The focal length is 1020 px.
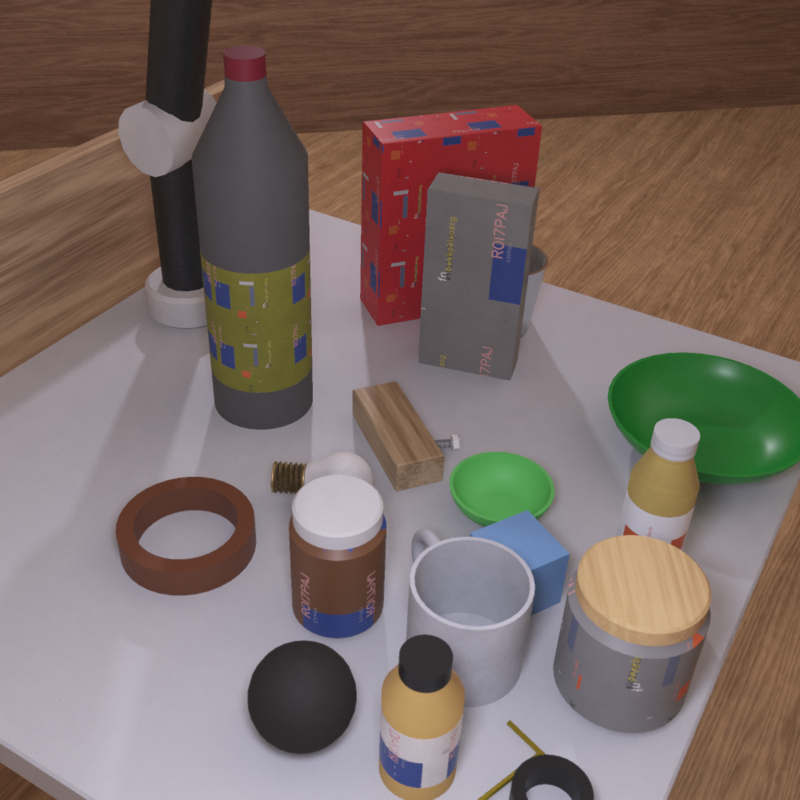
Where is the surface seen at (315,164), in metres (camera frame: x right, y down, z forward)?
(-0.247, -0.689, 2.975)

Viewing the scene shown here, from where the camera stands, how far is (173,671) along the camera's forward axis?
674mm

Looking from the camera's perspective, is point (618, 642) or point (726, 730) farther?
point (726, 730)

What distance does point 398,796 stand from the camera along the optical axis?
608mm

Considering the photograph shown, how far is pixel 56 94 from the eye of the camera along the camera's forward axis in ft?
9.56

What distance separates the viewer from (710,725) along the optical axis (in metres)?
1.48

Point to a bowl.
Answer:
[721, 408]

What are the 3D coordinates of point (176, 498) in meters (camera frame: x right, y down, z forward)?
(-0.173, 0.076, 0.786)

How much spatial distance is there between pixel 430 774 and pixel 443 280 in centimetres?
45.4

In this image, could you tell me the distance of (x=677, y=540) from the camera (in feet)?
2.32

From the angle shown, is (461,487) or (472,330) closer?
(461,487)

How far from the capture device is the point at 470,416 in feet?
2.97

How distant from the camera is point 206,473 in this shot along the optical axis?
833 millimetres

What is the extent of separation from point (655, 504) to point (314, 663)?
0.831ft

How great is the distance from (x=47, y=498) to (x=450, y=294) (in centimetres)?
38.3

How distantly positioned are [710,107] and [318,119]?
1.33 m

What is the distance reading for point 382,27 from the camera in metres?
3.01

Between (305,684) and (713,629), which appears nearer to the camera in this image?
(305,684)
